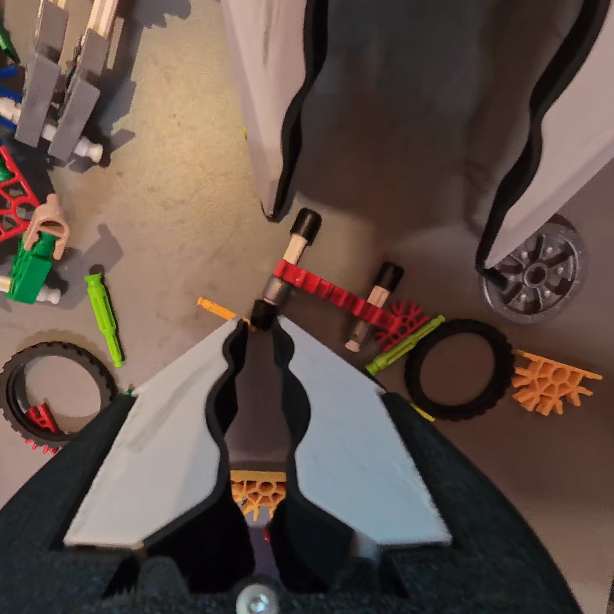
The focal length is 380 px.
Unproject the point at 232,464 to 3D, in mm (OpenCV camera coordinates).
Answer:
(-35, 74, 164)

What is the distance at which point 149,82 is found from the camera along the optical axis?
138 mm

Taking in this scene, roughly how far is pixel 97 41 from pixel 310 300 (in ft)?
0.344

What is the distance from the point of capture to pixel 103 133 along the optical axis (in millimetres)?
138

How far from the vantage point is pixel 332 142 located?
0.151 metres

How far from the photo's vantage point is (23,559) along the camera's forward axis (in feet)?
0.164

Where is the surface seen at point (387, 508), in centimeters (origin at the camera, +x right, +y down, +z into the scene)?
(1.4, 3.7, 6.5)

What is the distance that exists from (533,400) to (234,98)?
0.170 m

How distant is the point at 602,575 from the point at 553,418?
0.105m

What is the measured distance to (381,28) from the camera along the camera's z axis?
14.8 centimetres

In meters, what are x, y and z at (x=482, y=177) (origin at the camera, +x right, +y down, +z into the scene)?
(0.064, -0.046, 0.161)

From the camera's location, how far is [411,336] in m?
0.162

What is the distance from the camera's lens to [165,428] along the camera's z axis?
0.258 feet

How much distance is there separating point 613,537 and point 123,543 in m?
0.250

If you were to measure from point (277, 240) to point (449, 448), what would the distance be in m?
0.100

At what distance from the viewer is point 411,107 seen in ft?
0.503

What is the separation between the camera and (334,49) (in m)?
0.146

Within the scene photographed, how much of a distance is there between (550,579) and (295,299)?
0.384ft
